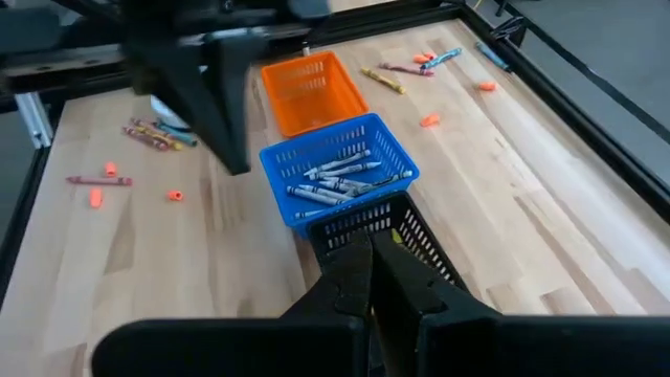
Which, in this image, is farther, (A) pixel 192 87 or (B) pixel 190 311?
(B) pixel 190 311

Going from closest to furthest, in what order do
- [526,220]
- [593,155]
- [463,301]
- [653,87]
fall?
[463,301]
[526,220]
[593,155]
[653,87]

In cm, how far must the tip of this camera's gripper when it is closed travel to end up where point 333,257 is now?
27.1

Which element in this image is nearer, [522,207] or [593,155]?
[522,207]

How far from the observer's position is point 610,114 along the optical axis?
166.7 cm

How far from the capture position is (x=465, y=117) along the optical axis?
19.51 inches

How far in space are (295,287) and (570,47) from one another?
236.3 centimetres

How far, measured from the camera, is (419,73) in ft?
1.836

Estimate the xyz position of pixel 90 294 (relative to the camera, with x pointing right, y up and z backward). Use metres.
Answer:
(-0.270, -0.115, -0.361)

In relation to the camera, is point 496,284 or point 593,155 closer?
point 496,284

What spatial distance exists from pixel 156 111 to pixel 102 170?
0.363ft

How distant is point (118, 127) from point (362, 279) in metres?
0.575

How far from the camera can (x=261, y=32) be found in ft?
0.693

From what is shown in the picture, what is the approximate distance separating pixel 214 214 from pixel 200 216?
0.017 metres

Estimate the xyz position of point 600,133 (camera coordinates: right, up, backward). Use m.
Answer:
(0.347, 0.073, -0.451)

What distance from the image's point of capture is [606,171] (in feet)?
1.401

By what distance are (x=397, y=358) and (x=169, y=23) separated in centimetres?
19.4

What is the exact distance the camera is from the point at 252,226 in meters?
0.404

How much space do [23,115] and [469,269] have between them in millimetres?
646

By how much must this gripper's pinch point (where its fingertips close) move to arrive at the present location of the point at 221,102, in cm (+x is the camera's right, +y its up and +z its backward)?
(-8.2, 6.9, -9.1)

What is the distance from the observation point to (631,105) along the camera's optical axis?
1.691 metres

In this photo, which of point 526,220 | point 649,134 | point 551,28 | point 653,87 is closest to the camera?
point 526,220

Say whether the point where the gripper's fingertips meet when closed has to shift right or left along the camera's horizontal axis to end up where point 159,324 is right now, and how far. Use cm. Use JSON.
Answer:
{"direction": "left", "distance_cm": 2.9}

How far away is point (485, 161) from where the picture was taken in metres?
0.445

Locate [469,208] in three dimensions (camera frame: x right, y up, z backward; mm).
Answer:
(152, -25, -404)

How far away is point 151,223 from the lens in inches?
16.21

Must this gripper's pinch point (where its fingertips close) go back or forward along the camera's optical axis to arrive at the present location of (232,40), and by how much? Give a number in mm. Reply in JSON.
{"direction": "forward", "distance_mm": 84}
